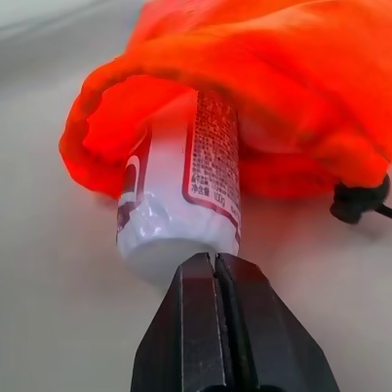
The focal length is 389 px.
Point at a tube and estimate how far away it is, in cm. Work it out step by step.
Location: (180, 183)
Edges: (123, 190), (239, 190)
Size in the image = 239 − 123 = 116 px
Physical size ≈ 3.4 cm
Distance = focal length × physical size / size in the image = 389 × 3.4 / 116 = 11.4 cm
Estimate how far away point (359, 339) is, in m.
0.10
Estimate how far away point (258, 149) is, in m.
0.13
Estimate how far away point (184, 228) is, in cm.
10.3
